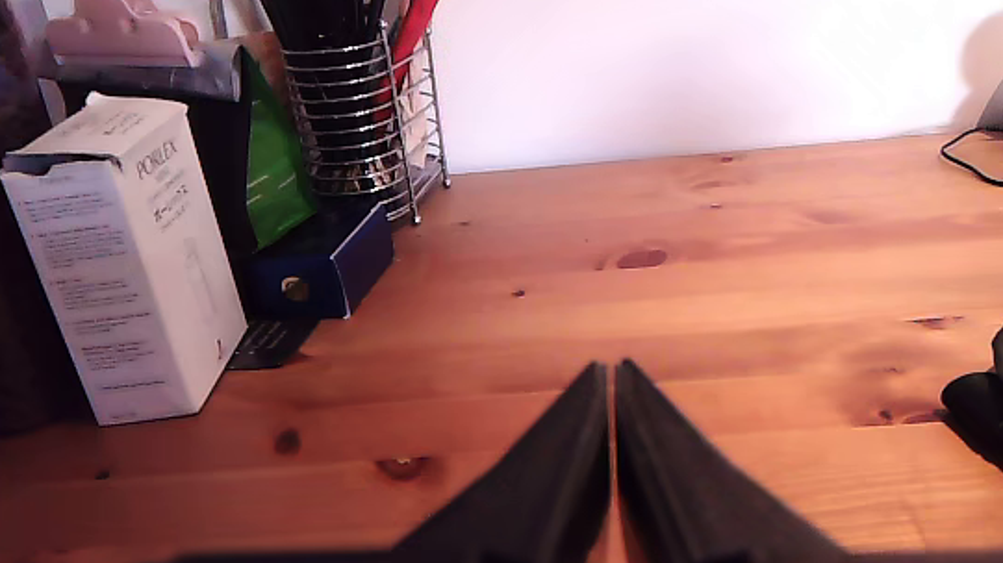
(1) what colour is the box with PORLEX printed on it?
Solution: The PORLEX box is white.
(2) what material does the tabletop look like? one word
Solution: Wood
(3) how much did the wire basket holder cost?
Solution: Can't tell the wire holder's price from the photo.
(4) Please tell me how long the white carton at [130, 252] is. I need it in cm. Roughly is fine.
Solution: roughly 17 cm
